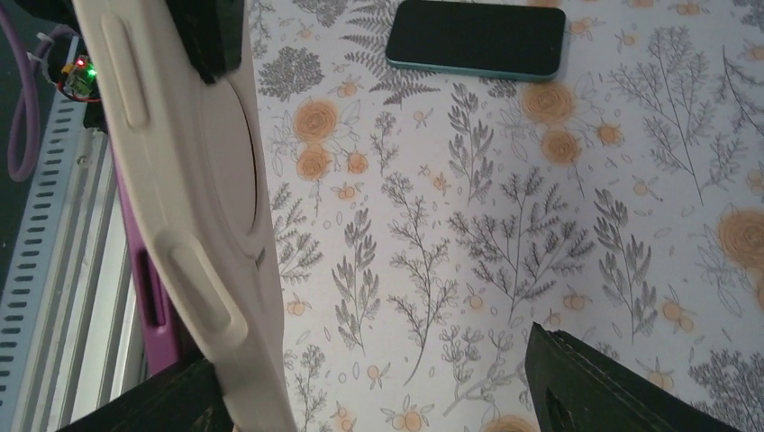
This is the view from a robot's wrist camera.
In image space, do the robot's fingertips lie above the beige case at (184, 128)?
no
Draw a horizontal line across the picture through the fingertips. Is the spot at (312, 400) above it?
no
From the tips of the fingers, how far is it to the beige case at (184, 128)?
68 millimetres
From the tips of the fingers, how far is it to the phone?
312 millimetres
